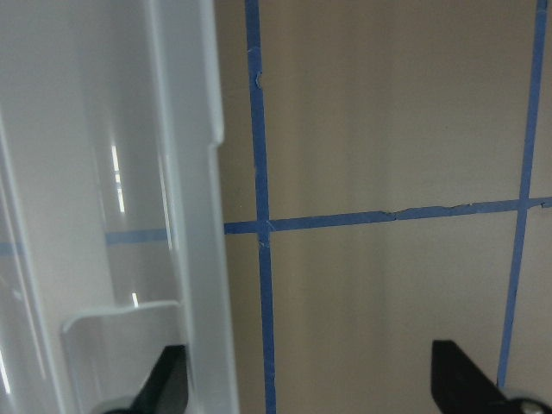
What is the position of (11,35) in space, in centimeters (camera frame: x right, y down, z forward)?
(-18.0, -11.3, 26.4)

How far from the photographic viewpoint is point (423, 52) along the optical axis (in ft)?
1.029

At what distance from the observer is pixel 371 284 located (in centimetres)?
35.7

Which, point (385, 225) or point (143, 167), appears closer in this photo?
point (143, 167)

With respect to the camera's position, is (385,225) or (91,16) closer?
(91,16)

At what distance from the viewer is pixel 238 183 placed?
315 mm

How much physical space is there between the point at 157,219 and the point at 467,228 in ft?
0.885

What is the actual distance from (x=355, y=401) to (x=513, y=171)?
261mm

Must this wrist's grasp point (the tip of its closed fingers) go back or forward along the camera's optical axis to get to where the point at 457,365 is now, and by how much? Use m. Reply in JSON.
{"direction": "back", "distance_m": 0.034}

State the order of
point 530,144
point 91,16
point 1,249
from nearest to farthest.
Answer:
point 91,16, point 1,249, point 530,144

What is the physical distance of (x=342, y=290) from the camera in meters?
0.354

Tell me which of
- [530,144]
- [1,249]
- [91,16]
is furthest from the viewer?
[530,144]

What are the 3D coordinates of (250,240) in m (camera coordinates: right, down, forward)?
(-0.025, 0.030, 0.328)

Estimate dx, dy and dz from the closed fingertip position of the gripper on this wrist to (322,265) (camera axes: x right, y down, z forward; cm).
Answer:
(2.5, -0.7, 18.5)

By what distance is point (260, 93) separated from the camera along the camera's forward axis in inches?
11.85

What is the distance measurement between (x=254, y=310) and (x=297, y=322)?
0.041 meters

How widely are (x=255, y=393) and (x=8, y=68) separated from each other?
0.326 meters

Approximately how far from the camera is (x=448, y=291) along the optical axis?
37.3cm

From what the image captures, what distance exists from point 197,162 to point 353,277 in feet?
0.548

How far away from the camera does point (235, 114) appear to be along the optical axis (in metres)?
0.302

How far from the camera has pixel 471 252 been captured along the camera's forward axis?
1.203ft

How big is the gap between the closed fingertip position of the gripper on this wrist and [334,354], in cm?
22.7

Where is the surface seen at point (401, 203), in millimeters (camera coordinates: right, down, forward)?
(103, -1, 343)

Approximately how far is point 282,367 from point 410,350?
12.4cm

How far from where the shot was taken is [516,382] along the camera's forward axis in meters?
0.416

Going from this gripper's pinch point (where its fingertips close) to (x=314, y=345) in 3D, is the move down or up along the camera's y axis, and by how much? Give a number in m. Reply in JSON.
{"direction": "down", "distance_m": 0.068}
